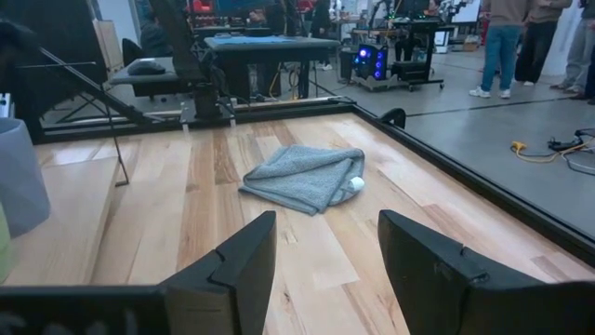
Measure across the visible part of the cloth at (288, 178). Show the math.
Actual span ~ 15.2 cm
Opposite edges: (244, 176), (347, 182)
Apparent span = sqrt((347 - 244)**2 + (182 - 176)**2) = 103 px
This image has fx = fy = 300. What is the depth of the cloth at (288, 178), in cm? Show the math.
Distance = focal length * actual span / apparent span = 300 * 15.2 / 103 = 44.3 cm
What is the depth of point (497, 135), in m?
2.936
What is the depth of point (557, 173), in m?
2.259
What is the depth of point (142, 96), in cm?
98.9
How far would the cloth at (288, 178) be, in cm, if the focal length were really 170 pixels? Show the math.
Distance = focal length * actual span / apparent span = 170 * 15.2 / 103 = 25.1 cm
